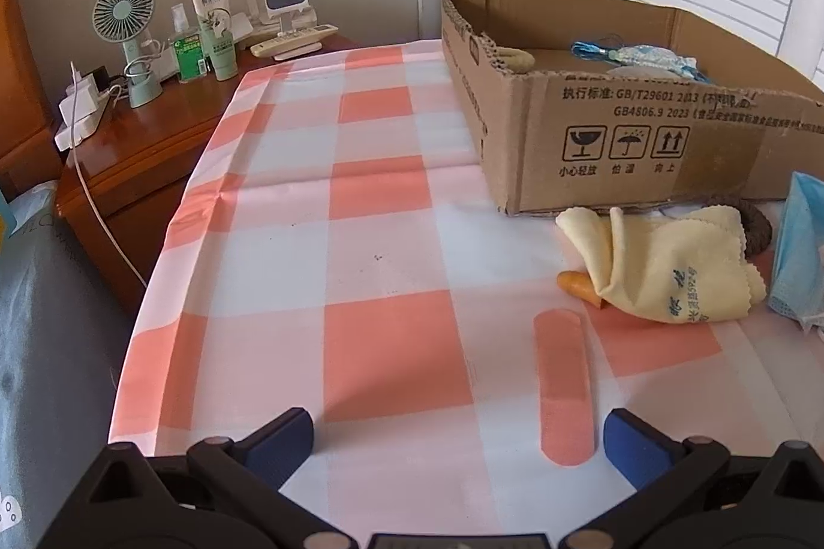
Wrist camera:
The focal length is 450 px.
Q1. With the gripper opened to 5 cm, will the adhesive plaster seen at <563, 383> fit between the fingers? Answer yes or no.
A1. yes

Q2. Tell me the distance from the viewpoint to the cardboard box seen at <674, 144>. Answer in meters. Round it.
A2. Approximately 0.20 m.

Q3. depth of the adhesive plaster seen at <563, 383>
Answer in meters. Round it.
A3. 0.17 m.

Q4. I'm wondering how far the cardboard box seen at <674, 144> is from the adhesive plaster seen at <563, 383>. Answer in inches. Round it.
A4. It comes to 5 in.

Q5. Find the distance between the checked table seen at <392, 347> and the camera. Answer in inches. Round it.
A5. It's roughly 7 in from the lens.

